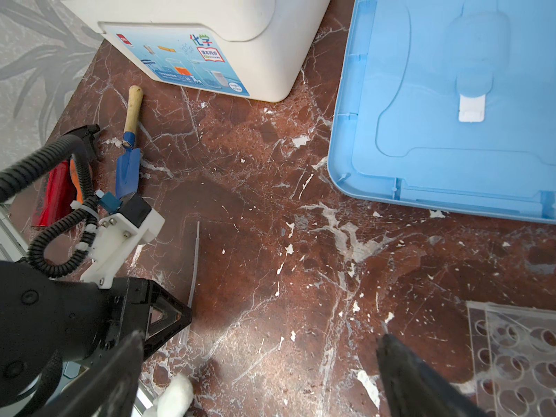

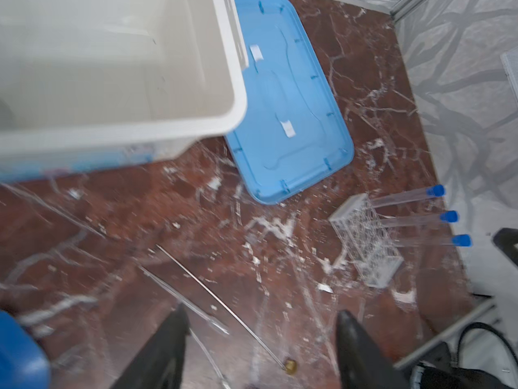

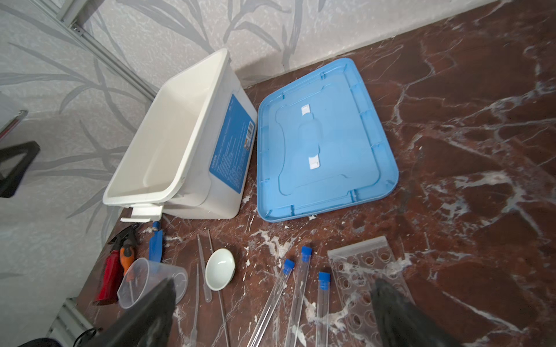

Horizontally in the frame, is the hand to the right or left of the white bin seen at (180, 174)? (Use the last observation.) right
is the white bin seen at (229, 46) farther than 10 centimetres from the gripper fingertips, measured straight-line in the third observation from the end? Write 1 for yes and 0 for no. 1
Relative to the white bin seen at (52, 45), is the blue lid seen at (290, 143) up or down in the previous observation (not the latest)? down
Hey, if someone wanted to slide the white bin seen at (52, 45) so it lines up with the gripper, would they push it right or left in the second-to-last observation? right
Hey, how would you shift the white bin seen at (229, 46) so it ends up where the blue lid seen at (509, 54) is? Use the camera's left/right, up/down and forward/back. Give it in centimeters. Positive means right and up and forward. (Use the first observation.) [+26.8, -1.9, -1.9]
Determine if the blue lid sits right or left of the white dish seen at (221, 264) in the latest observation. right
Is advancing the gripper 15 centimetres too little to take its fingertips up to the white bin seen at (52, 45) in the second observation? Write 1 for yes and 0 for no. 1
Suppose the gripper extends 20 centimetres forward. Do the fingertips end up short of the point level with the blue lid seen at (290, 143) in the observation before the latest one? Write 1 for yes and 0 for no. 1
